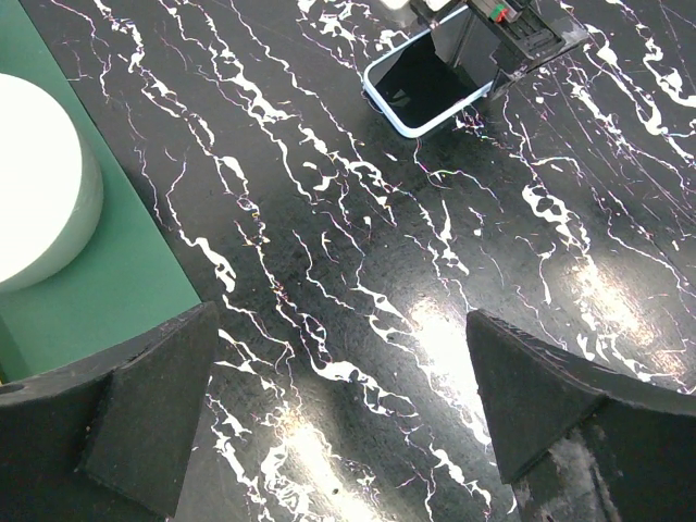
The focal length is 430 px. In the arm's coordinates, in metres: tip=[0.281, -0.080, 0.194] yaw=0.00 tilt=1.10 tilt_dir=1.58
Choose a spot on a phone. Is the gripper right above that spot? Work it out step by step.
Phone: at (440, 71)
Where the gripper would land: (347, 346)
Error right in the image ~ 0.078 m
Error up in the image ~ 0.234 m
Image right, in the arm's axes = (cos(yaw), sin(yaw)) = (cos(0.00), sin(0.00)) = (1.000, 0.000)
Image up, in the arm's axes = (-sin(yaw), cos(yaw)) = (0.000, 1.000)
Move = error right * image right + error up * image up = 0.078 * (1.000, 0.000) + 0.234 * (0.000, 1.000) = (0.078, 0.234) m
Goal = tip + move = (0.281, -0.080) + (0.078, 0.234) = (0.359, 0.154) m
Length of the move = sqrt(0.078**2 + 0.234**2) = 0.247 m
Lined up (within 0.02 m)? 0.247 >= 0.02, so no
